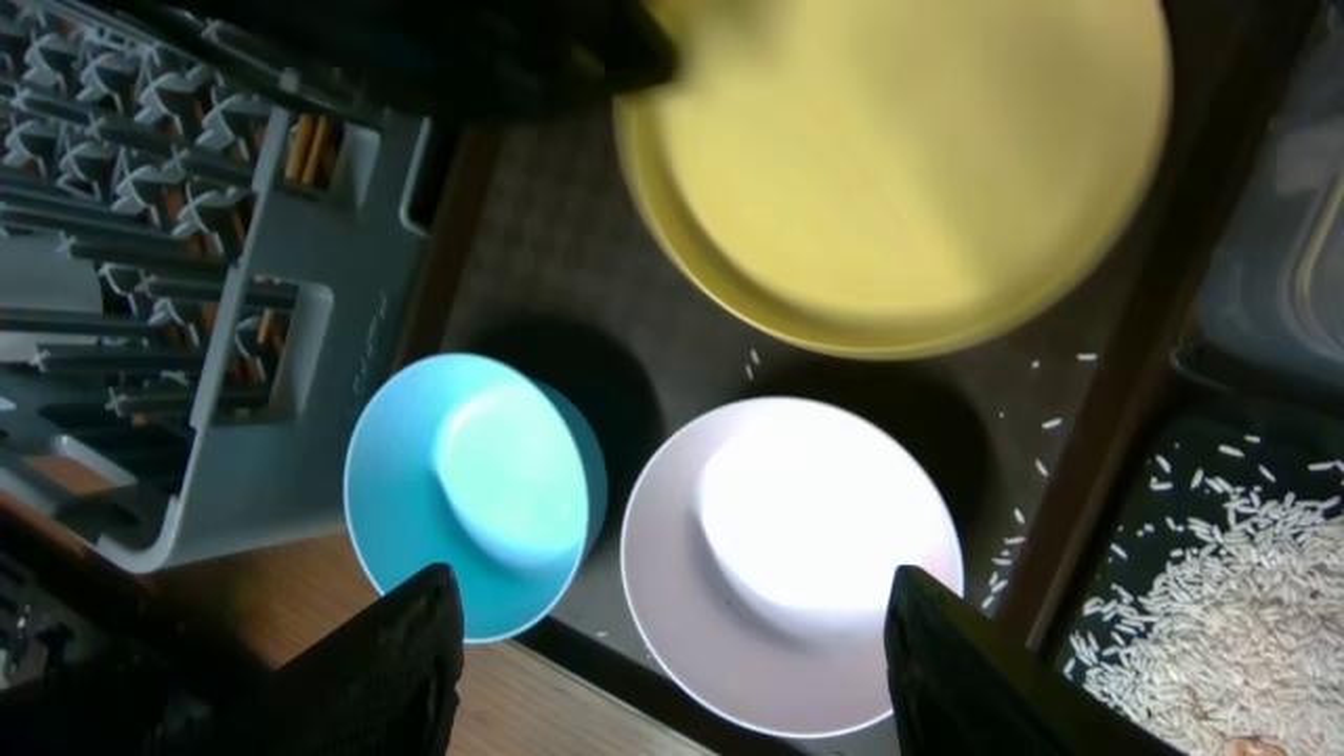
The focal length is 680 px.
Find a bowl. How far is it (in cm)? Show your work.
Position in the image: (786, 505)
Edge pixels: (702, 703), (866, 422)
Apparent size = √((866 - 702)² + (703 - 422)²) = 325 px
Real size ≈ 12.1 cm
Distance = focal length · real size / apparent size = 680 · 12.1 / 325 = 25.3 cm
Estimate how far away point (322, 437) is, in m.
0.31
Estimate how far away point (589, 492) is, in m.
0.27
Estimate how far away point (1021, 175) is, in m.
0.24
